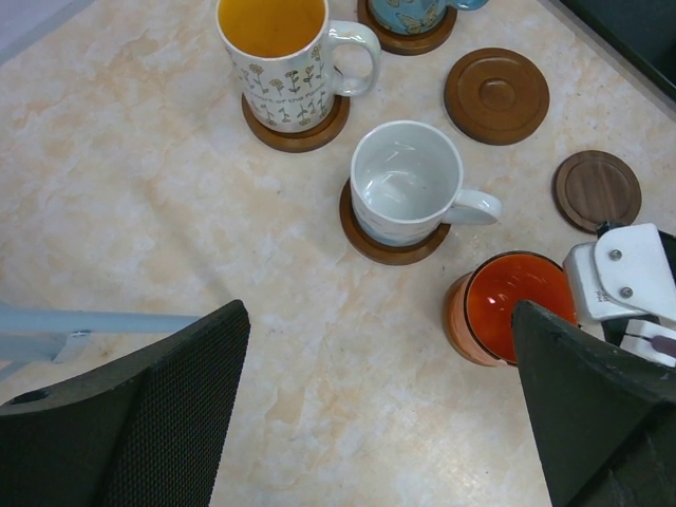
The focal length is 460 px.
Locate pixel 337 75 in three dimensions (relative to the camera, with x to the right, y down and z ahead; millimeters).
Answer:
(0, -167, 429)

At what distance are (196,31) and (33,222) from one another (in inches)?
10.09

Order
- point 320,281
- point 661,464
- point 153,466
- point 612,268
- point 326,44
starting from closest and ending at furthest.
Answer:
1. point 661,464
2. point 153,466
3. point 612,268
4. point 326,44
5. point 320,281

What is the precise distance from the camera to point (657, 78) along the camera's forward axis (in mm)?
452

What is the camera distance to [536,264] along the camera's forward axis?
1.120 feet

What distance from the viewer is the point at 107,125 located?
48.3cm

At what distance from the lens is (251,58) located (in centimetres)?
34.8

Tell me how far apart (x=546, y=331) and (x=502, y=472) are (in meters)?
0.334

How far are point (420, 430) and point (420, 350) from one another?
0.070m

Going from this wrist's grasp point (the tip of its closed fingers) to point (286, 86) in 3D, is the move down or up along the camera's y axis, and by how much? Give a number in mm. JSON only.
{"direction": "up", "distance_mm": 156}

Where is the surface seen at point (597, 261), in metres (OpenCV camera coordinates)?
(0.129, 0.004, 0.216)

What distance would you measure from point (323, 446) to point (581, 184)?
35.2 cm

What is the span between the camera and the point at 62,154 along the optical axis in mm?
477

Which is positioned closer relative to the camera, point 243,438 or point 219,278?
point 243,438

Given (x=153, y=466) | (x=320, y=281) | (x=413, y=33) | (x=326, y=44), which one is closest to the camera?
(x=153, y=466)

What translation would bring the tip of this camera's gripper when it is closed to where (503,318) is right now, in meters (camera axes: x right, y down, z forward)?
(0.129, 0.037, 0.232)

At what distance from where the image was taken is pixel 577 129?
1.501 feet

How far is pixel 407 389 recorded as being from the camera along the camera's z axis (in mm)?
407

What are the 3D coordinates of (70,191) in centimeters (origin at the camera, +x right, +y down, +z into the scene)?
(-26.0, -6.0, 46.8)

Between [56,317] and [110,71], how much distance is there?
0.332 m

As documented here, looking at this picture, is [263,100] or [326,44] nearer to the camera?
[326,44]

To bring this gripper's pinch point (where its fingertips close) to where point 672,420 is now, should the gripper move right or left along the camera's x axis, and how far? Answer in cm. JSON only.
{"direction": "right", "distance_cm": 3.7}

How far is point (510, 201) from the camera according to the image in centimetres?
44.3

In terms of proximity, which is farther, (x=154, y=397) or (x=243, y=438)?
(x=243, y=438)

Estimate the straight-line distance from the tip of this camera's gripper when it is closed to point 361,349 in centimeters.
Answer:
27.7

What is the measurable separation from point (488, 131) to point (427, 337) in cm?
21.5

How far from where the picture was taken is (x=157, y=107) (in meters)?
0.485
